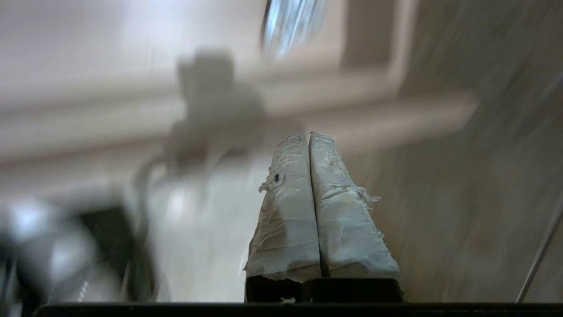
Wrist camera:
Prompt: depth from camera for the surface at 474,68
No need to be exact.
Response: 37 centimetres from the camera.

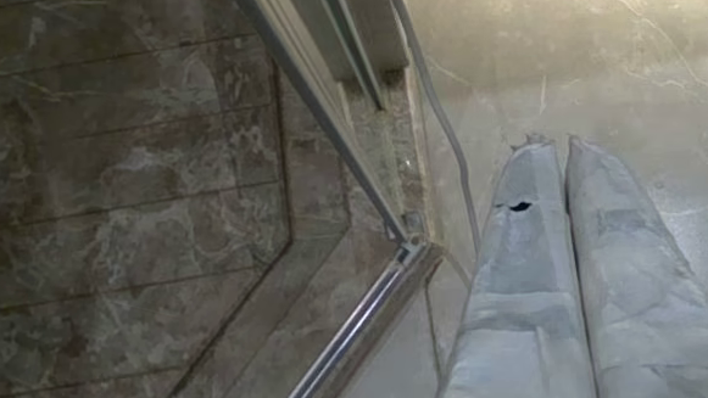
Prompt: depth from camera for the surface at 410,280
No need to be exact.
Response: 75 centimetres from the camera.

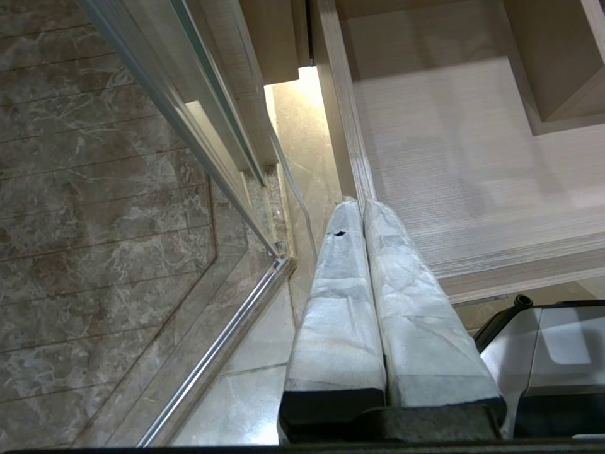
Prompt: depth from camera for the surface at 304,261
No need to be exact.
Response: 75 centimetres from the camera.

